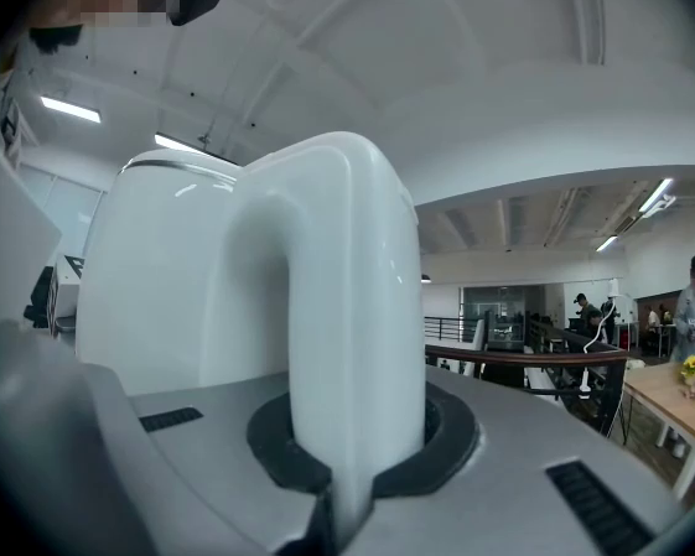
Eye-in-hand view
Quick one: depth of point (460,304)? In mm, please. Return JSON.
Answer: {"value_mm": 5990}
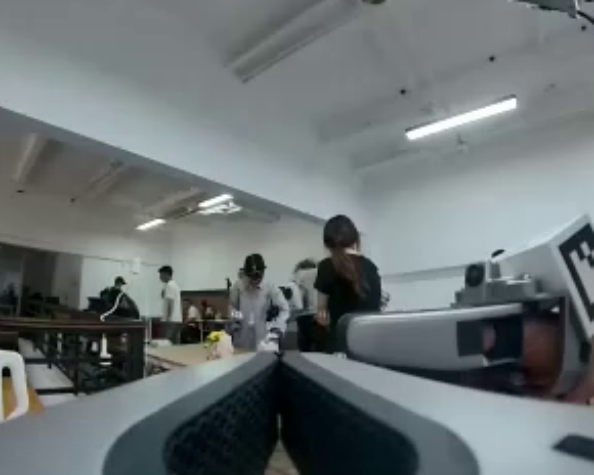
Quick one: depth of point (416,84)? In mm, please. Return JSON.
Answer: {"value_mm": 3317}
